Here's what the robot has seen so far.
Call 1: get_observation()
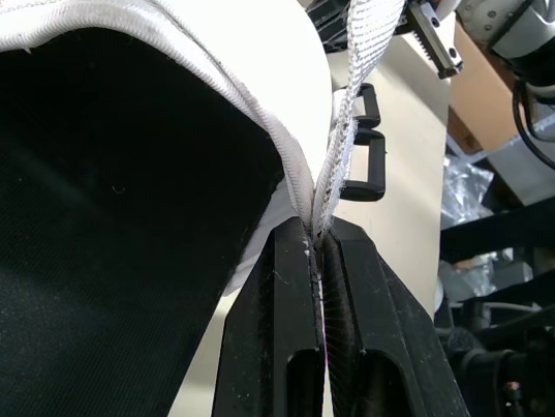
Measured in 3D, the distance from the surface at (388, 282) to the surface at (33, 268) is 8.9 centimetres.
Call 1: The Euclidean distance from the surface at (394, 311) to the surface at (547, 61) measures 31.2 centimetres.
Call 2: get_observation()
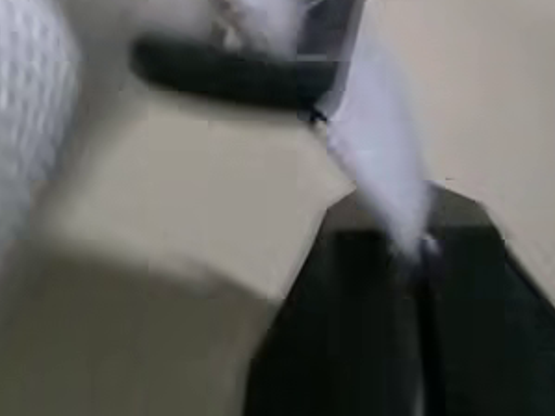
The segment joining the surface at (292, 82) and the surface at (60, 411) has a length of 6.4 centimetres.
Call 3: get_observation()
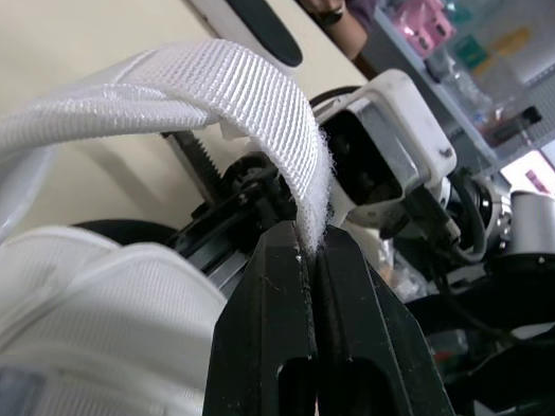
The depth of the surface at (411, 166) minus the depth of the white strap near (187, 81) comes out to 8.6 centimetres.
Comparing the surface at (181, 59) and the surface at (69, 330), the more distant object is the surface at (69, 330).
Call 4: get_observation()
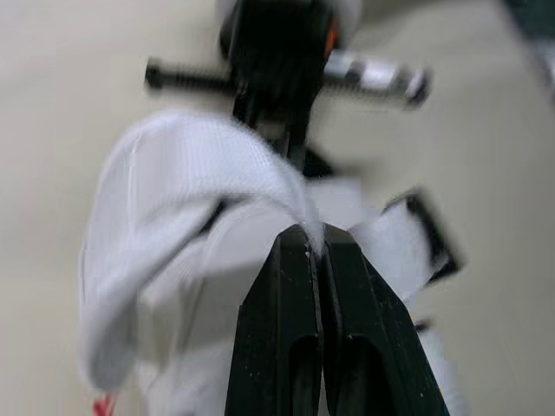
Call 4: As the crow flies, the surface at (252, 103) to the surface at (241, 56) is 2.1 centimetres.
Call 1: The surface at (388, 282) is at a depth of 7.2 centimetres.
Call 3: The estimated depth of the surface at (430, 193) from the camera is 16.8 centimetres.
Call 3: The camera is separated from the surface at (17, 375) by 8.2 centimetres.
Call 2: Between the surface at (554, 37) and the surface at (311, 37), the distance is 14.5 centimetres.
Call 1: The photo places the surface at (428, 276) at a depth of 25.4 centimetres.
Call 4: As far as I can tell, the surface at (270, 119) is 15.3 centimetres from the camera.
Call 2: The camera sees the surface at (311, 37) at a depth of 6.8 centimetres.
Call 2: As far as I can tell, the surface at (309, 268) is 7.3 centimetres from the camera.
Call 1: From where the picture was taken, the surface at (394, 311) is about 6.4 centimetres away.
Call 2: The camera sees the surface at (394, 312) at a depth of 6.8 centimetres.
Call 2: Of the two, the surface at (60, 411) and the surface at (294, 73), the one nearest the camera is the surface at (294, 73).
